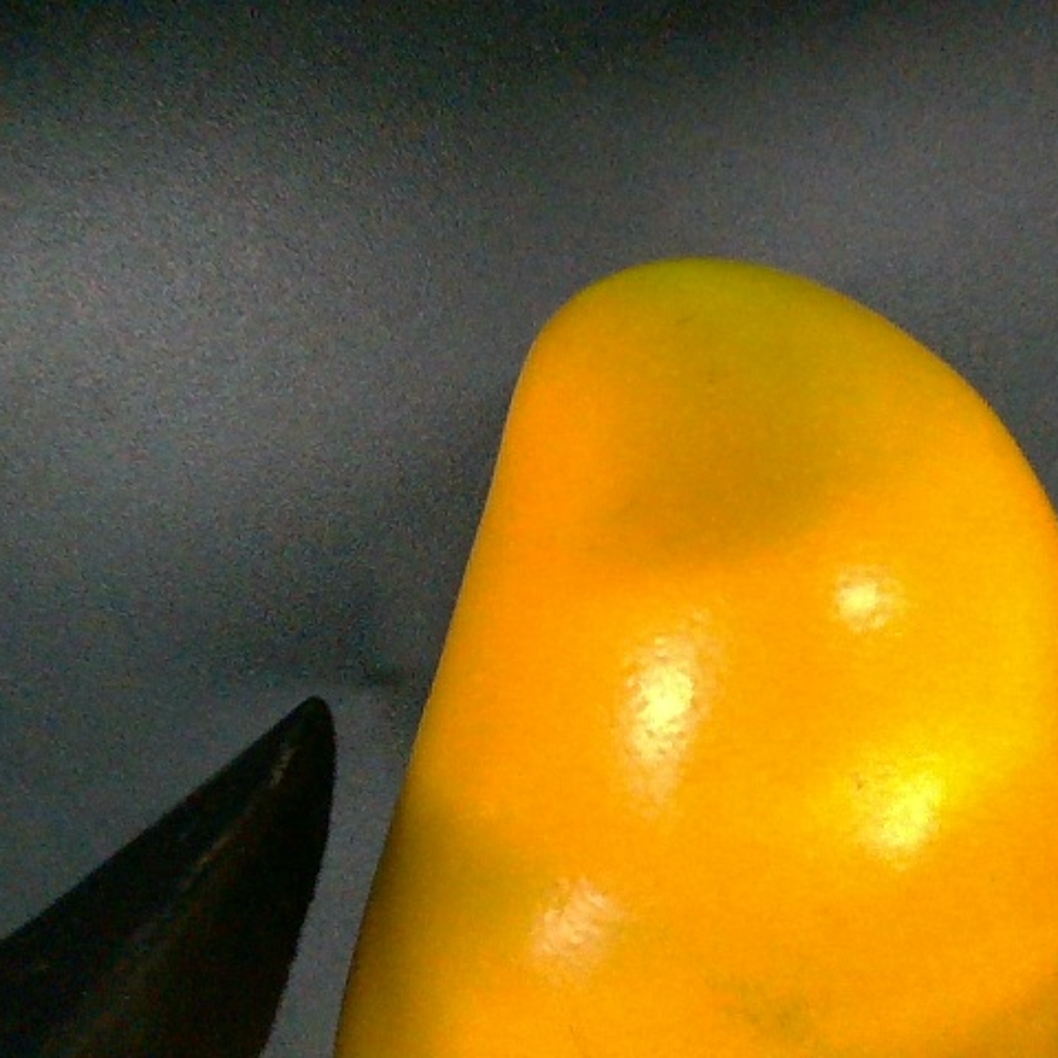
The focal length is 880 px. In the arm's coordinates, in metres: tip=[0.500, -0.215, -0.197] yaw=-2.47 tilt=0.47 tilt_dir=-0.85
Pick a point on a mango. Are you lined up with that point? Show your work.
Mango: at (765, 706)
Where the gripper would land: (657, 736)
Offset right in the image ≈ 0.006 m
Offset up in the image ≈ 0.012 m
Image right, in the arm's axes = (cos(yaw), sin(yaw)) = (cos(-2.47), sin(-2.47)) = (-0.783, -0.622)
Image up, in the arm's axes = (-sin(yaw), cos(yaw)) = (0.622, -0.783)
Move = offset right × image right + offset up × image up = 0.006 × (-0.783, -0.622) + 0.012 × (0.622, -0.783) = (0.003, -0.013) m
Target = tip + move = (0.500, -0.215) + (0.003, -0.013) = (0.503, -0.228) m
Length of the move = √(0.003² + (-0.013)²) = 0.013 m
Lined up (within 0.02 m)? 0.013 < 0.02, so yes
